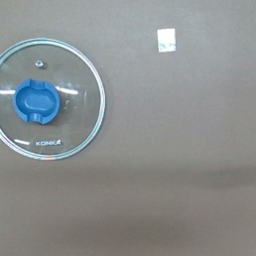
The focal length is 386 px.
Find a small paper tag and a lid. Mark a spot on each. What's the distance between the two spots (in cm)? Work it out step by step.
Small paper tag: at (166, 39), depth ≈ 54.2 cm
Lid: at (45, 98), depth ≈ 51.3 cm
Difference in the image plane ≈ 18.6 cm
Depth difference = 54.2 − 51.3 = 2.9 cm
Straight-line distance = √(difference in the image plane² + depth difference²) = √(18.6² + 2.9²) = 18.8 cm
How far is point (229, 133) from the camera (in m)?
0.576
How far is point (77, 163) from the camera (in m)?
0.582
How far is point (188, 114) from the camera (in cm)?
56.8
